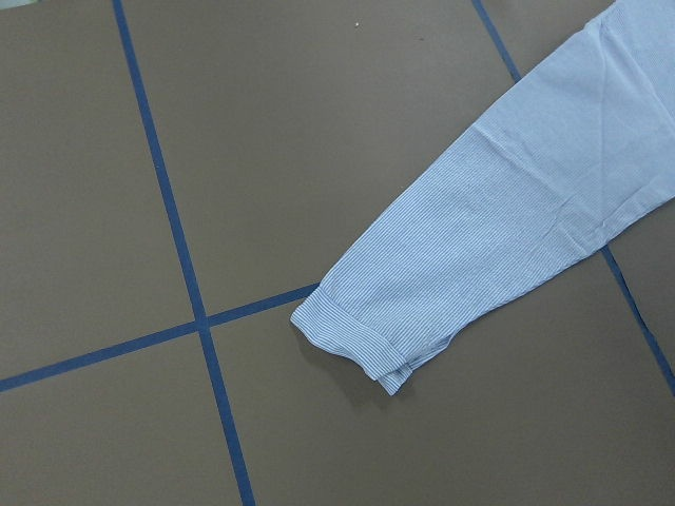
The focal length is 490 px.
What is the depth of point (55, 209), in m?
0.463
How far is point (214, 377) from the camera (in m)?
0.429
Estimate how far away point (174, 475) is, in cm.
40.3
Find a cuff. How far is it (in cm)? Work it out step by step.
Location: (331, 329)
Opposite edges: (303, 304), (401, 383)
Size in pixels = √((401 - 303)² + (383 - 304)²) = 126 px
True size ≈ 11.3 cm
Distance from the camera = focal length × true size / size in pixels = 490 × 11.3 / 126 = 43.9 cm
